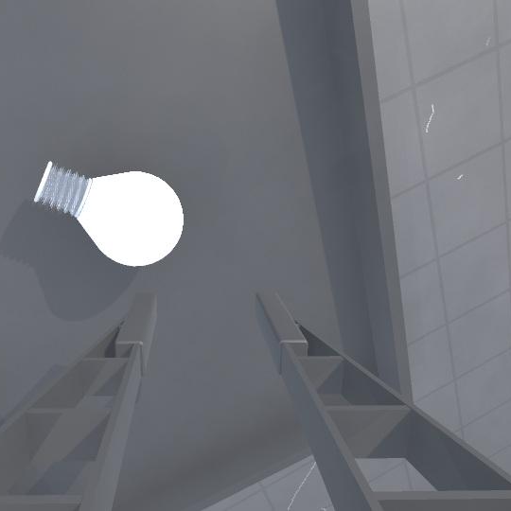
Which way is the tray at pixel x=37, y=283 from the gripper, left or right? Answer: left
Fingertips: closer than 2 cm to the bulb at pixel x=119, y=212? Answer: nope
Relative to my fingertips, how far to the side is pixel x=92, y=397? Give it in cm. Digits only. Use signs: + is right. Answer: -6
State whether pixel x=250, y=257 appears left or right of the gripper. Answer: right
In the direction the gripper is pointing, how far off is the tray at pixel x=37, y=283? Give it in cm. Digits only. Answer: 3
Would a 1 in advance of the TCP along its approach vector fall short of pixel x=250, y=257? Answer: yep
